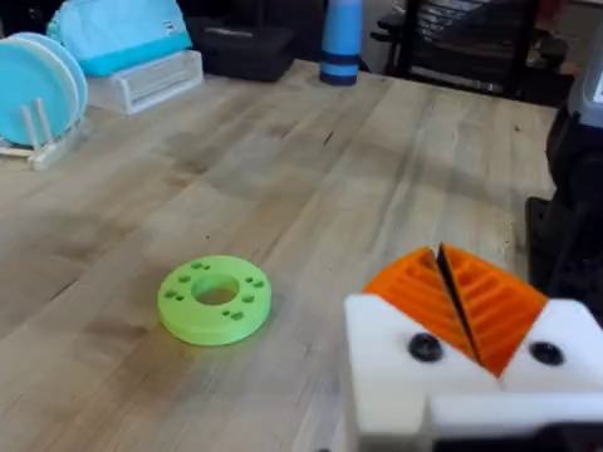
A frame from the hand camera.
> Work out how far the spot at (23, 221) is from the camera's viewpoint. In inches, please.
18.2
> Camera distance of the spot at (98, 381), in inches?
12.6
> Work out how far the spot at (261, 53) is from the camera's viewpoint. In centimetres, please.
80.2
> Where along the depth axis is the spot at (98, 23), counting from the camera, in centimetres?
64.2
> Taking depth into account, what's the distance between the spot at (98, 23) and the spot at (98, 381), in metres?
0.518
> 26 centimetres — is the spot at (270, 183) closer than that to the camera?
No
